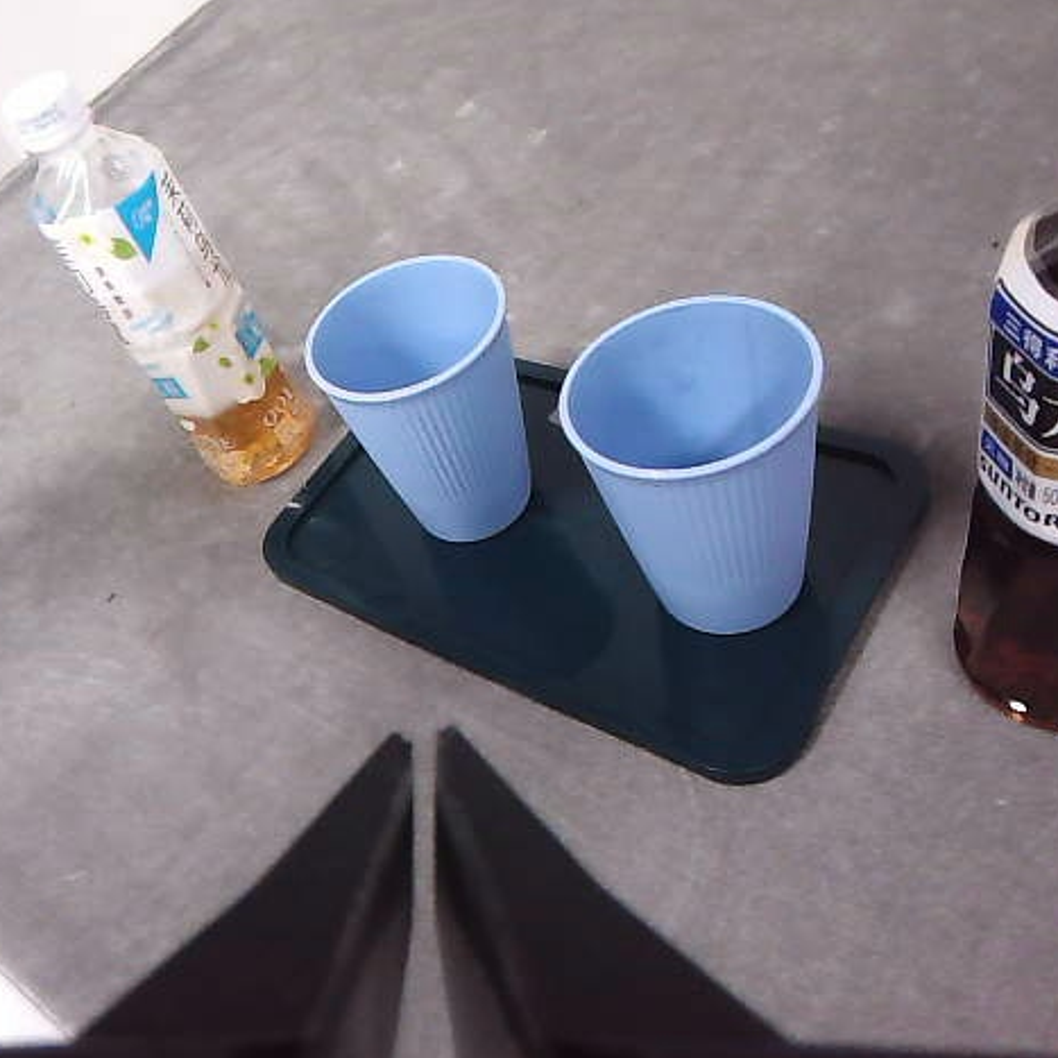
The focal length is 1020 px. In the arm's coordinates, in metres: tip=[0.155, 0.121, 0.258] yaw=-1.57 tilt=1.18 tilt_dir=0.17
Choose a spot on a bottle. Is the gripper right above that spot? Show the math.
Bottle: at (116, 216)
Where the gripper would land: below the image
Gap right in the image ≈ -0.156 m
Gap up in the image ≈ 0.317 m
Image right, in the arm's axes = (cos(yaw), sin(yaw)) = (cos(-1.57), sin(-1.57)) = (0.001, -1.000)
Image up, in the arm's axes = (-sin(yaw), cos(yaw)) = (1.000, 0.001)
Move = gap right · image right + gap up · image up = -0.156 · (0.001, -1.000) + 0.317 · (1.000, 0.001) = (0.317, 0.156) m
New position = tip + move = (0.155, 0.121) + (0.317, 0.156) = (0.472, 0.277) m
Distance to move = √(0.317² + 0.156²) = 0.353 m
Lined up (within 0.02 m)? 0.353 ≥ 0.02, so no
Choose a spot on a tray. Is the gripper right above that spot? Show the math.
Tray: at (544, 608)
Where the gripper would land: below the image
Gap right in the image ≈ -0.031 m
Gap up in the image ≈ 0.209 m
Image right, in the arm's axes = (cos(yaw), sin(yaw)) = (cos(-1.57), sin(-1.57)) = (0.001, -1.000)
Image up, in the arm's axes = (-sin(yaw), cos(yaw)) = (1.000, 0.001)
Move = gap right · image right + gap up · image up = -0.031 · (0.001, -1.000) + 0.209 · (1.000, 0.001) = (0.209, 0.031) m
New position = tip + move = (0.155, 0.121) + (0.209, 0.031) = (0.364, 0.152) m
Distance to move = √(0.209² + 0.031²) = 0.211 m
Lined up (within 0.02 m)? 0.211 ≥ 0.02, so no
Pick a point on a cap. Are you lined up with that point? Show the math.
Cap: at (46, 109)
Where the gripper would land: below the image
Gap right in the image ≈ -0.163 m
Gap up in the image ≈ 0.329 m
Image right, in the arm's axes = (cos(yaw), sin(yaw)) = (cos(-1.57), sin(-1.57)) = (0.001, -1.000)
Image up, in the arm's axes = (-sin(yaw), cos(yaw)) = (1.000, 0.001)
Move = gap right · image right + gap up · image up = -0.163 · (0.001, -1.000) + 0.329 · (1.000, 0.001) = (0.329, 0.163) m
New position = tip + move = (0.155, 0.121) + (0.329, 0.163) = (0.484, 0.284) m
Distance to move = √(0.329² + 0.163²) = 0.367 m
Lined up (within 0.02 m)? 0.367 ≥ 0.02, so no
